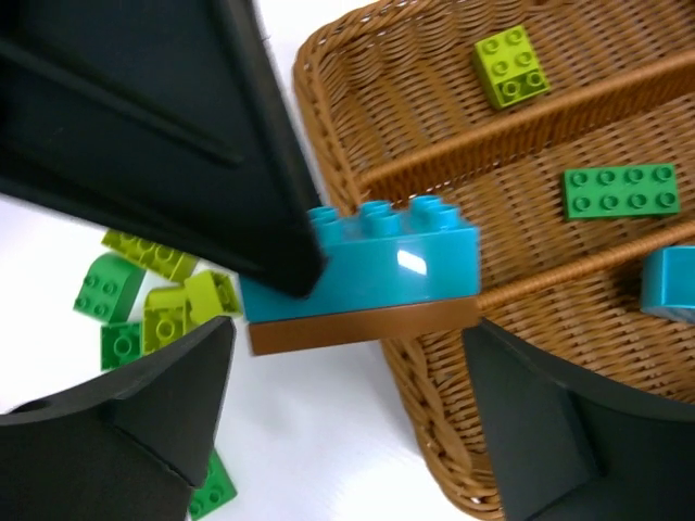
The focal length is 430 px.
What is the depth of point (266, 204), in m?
0.096
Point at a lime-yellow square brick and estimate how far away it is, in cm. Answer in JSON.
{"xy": [505, 60], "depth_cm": 27.0}
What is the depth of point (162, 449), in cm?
9.4
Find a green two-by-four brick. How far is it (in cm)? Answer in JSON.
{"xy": [635, 190], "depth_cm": 25.7}
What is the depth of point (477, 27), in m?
0.289
